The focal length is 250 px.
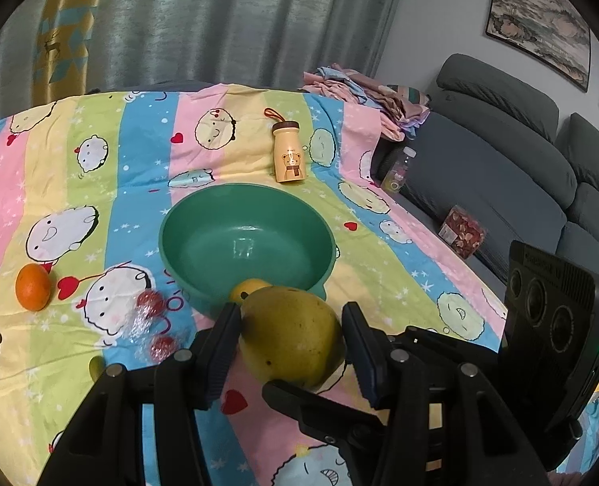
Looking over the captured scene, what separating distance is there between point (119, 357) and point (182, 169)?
1.320 ft

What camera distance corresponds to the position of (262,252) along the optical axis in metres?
0.36

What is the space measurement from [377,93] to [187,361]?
0.85 meters

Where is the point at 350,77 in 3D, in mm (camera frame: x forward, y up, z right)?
(731, 607, 189)

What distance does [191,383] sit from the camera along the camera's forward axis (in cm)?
6.6

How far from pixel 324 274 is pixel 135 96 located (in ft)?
1.74

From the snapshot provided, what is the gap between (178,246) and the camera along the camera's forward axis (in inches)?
11.30

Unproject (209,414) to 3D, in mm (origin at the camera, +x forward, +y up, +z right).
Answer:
(176, -161, -84)

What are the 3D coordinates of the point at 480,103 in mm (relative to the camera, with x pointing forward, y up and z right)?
(630, 542, 700)

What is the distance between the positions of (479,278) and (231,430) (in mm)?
628

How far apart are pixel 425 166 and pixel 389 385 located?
769 mm

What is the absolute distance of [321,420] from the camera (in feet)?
0.26

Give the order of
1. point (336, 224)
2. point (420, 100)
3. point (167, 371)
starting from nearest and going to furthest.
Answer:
point (167, 371), point (336, 224), point (420, 100)

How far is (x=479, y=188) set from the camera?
1.923 feet

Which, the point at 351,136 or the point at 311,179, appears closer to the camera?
the point at 311,179

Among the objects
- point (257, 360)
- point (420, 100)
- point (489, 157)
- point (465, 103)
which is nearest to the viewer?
point (257, 360)

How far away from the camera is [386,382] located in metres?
0.07

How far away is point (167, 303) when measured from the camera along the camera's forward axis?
25.9 cm

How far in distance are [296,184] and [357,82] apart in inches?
19.96

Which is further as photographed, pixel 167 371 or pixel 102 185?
pixel 102 185

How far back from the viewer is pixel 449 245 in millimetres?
602

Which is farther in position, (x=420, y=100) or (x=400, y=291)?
(x=420, y=100)

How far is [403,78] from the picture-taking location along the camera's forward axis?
103.8 cm
